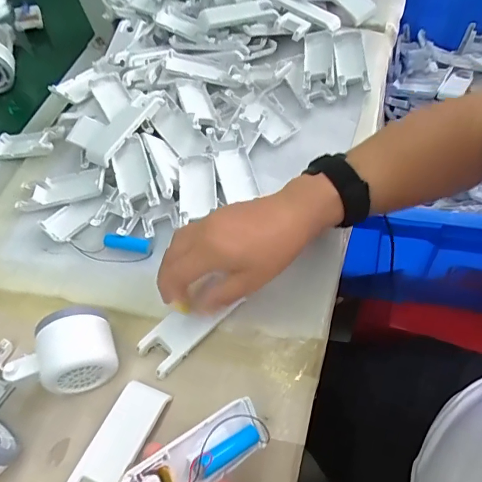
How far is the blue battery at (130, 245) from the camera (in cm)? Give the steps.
Endpoints: (103, 239), (151, 247)
Real size ~ 5.0 cm
Apparent size = sqrt((151 - 103)**2 + (247 - 239)**2) = 49 px
Focal length ~ 440 px
Depth = focal length * real size / apparent size = 440 * 5.0 / 49 = 44.9 cm
